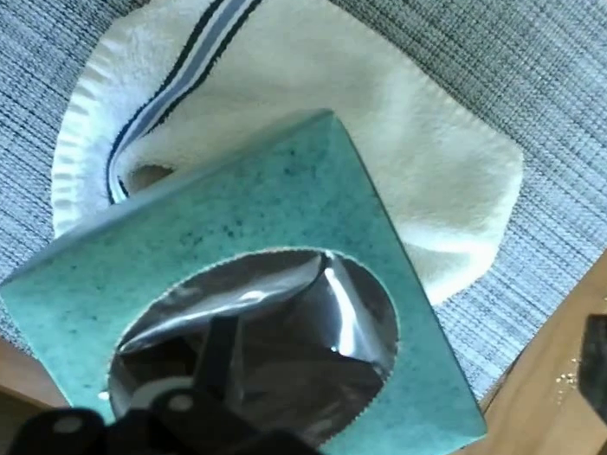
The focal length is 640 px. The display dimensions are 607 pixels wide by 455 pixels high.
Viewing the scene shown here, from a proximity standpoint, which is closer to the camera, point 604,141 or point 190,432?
point 190,432

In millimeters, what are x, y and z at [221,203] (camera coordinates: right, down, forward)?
(-23, -6, 174)

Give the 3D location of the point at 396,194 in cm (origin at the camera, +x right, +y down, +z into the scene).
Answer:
(4.4, -1.6, 30.5)

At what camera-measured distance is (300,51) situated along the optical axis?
300mm

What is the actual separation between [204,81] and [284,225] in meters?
0.14

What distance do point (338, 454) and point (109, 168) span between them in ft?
0.57

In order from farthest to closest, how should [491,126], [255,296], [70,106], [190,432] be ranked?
[491,126]
[70,106]
[255,296]
[190,432]

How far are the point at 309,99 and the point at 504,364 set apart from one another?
191mm

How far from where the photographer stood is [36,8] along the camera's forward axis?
0.30 meters

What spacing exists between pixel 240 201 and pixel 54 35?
179 mm

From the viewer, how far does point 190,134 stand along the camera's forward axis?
11.64 inches

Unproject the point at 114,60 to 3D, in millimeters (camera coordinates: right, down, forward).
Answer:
(-82, -73, 279)

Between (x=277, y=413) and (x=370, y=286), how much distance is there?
49 mm

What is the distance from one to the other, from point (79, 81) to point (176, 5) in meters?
0.05

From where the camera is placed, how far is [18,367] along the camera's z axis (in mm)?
323

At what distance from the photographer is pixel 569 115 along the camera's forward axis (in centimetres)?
34.5

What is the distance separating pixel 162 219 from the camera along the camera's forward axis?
17.4 cm

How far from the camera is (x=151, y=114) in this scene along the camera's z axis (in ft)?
0.97

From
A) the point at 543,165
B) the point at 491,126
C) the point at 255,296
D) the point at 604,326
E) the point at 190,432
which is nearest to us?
the point at 190,432

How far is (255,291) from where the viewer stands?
7.25 inches

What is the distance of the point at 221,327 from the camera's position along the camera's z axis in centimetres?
14.7

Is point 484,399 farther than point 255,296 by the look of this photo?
Yes
